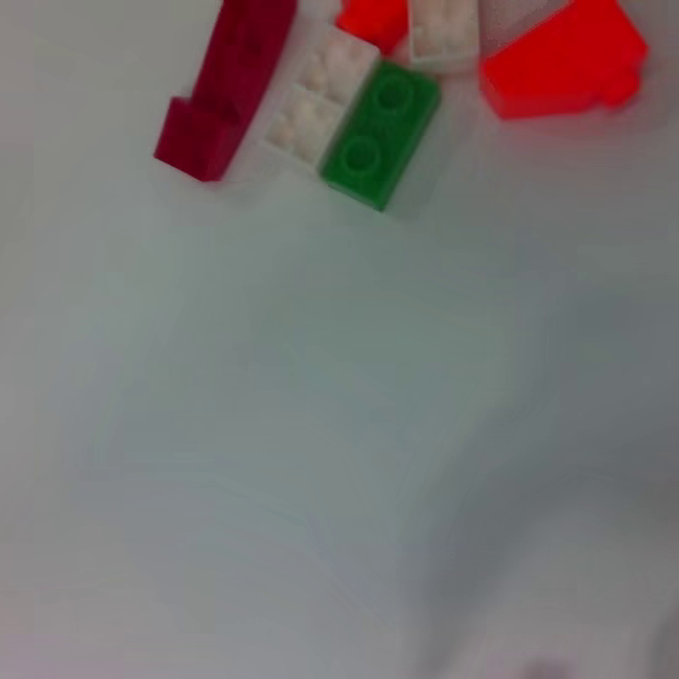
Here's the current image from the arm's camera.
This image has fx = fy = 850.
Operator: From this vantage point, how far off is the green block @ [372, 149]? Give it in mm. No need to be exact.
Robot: The depth is 200 millimeters.
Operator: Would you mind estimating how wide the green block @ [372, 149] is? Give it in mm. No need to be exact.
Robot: Something like 17 millimeters.
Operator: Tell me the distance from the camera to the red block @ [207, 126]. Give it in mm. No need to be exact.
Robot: I'd estimate 208 millimeters.
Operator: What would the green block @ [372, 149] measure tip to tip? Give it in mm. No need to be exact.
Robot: Around 32 millimeters, longest side.
